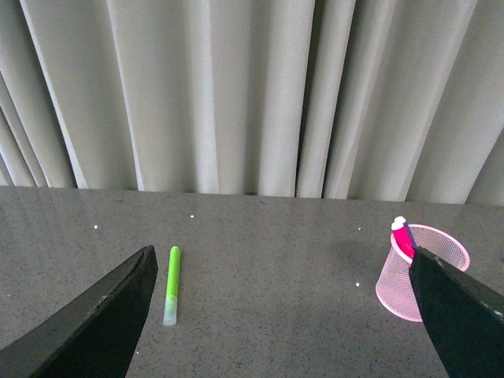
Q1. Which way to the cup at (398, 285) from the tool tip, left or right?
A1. right

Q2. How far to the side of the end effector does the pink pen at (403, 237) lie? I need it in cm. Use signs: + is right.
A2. +18.5

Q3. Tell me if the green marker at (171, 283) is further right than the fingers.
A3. nope

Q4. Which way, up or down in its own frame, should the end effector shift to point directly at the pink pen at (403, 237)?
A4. down

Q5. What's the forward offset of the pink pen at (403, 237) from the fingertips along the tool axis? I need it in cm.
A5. 23.9

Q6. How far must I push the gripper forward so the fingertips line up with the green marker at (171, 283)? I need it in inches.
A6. 9.3

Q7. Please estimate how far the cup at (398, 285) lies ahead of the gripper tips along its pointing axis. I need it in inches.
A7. 8.4

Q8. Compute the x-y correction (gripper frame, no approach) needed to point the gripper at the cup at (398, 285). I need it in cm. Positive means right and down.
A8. (+18.1, +23.7)

